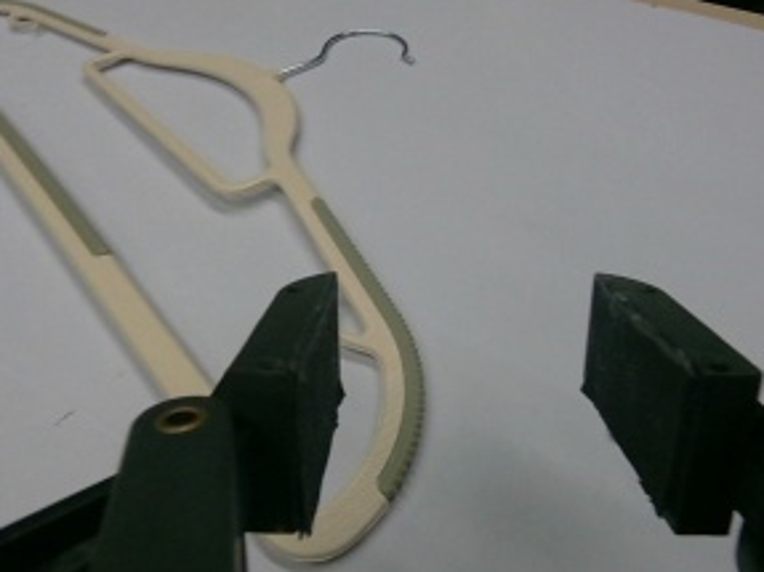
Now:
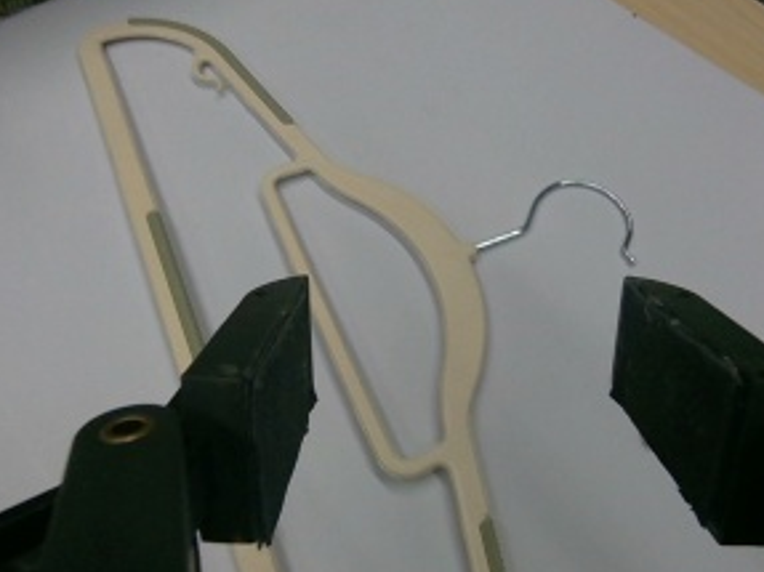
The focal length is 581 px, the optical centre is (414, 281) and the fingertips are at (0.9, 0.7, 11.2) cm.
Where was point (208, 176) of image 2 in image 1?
[32, 74]
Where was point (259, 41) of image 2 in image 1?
[70, 2]
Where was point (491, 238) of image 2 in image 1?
[291, 65]
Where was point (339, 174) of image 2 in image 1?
[153, 54]
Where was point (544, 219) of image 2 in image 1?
[336, 55]
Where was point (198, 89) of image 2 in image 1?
[17, 35]
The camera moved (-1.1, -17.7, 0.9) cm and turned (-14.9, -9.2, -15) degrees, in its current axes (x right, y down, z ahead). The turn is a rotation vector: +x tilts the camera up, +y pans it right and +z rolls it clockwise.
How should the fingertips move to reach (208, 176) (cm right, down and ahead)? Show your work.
Match in image 1: (32, 74)
Lens distortion: small
Without the rotation = (32, 74) rotated by (14.9, 9.2, 15) degrees = (195, -181)
Disparity in y = -181 - 176 = -357 px
Pixels from centre = -181 - 281 = -462 px
Depth = (focal length * move down - pixels from centre * move ahead) / disparity = (581 * (-17.7) - (-462) * 0.9) / (-357) = (-10283.7 - (-415.8)) / (-357) = -9867.9 / (-357) = 27.6 cm
Right of the camera = (x - centre x) * depth / focal length = (208 - 414) * 27.6 / 581 = -9.8 cm
Down from the camera = (y - centre y) * depth / focal length = (176 - 281) * 27.6 / 581 = -5.0 cm
Offset = (right, down, depth) - fingertips = (-9.8, -5.0, 27.6) - (0.9, 0.7, 11.2) = (-10.7, -5.7, 16.4) cm
Between the fingers? no
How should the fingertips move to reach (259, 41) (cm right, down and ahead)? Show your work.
Match in image 1: (70, 2)
Lens distortion: small
Without the rotation = (70, 2) rotated by (14.9, 9.2, 15) degrees = (244, -266)
Disparity in y = -266 - 41 = -307 px
Pixels from centre = -266 - 281 = -547 px
Depth = (focal length * move down - pixels from centre * move ahead) / disparity = (581 * (-17.7) - (-547) * 0.9) / (-307) = (-10283.7 - (-492.3)) / (-307) = -9791.4 / (-307) = 31.9 cm
Right of the camera = (x - centre x) * depth / focal length = (259 - 414) * 31.9 / 581 = -8.5 cm
Down from the camera = (y - centre y) * depth / focal length = (41 - 281) * 31.9 / 581 = -13.2 cm
Offset = (right, down, depth) - fingertips = (-8.5, -13.2, 31.9) - (0.9, 0.7, 11.2) = (-9.4, -13.9, 20.7) cm
Between the fingers? no
